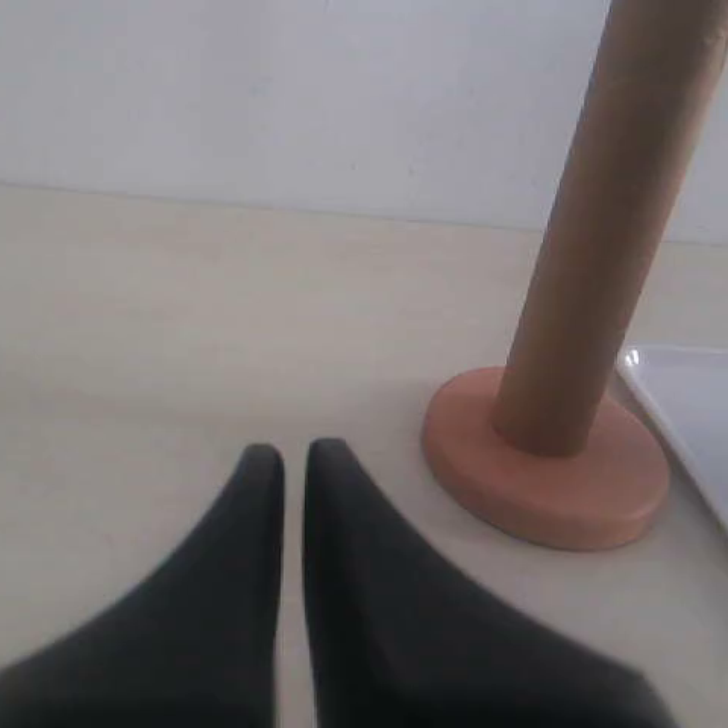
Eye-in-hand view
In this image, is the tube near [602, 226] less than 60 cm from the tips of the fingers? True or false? true
